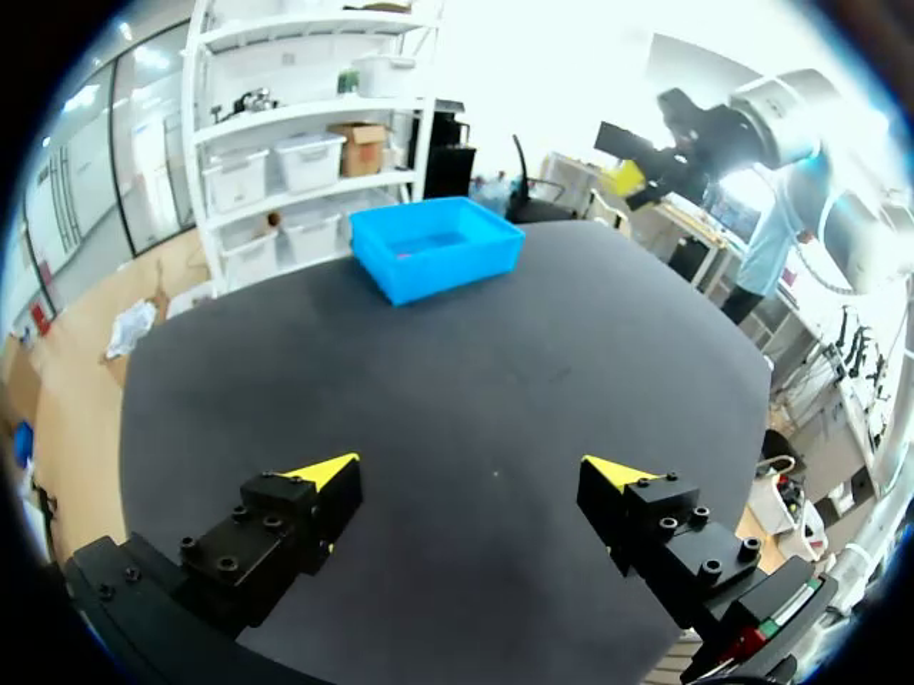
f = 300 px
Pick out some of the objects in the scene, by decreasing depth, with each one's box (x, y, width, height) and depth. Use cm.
white desk: [653, 197, 77, 100]; 170.3 cm
black office chair: [506, 136, 72, 88]; 150.9 cm
white plastic storage box: [283, 214, 58, 50]; 129.7 cm
white plastic storage box: [221, 231, 57, 57]; 115.4 cm
brown cardboard box: [330, 123, 57, 54]; 107.3 cm
white metal shelf: [206, 170, 211, 60]; 101.3 cm
white plastic storage box: [274, 133, 72, 60]; 96.2 cm
blue plastic bin: [350, 197, 174, 108]; 48.6 cm

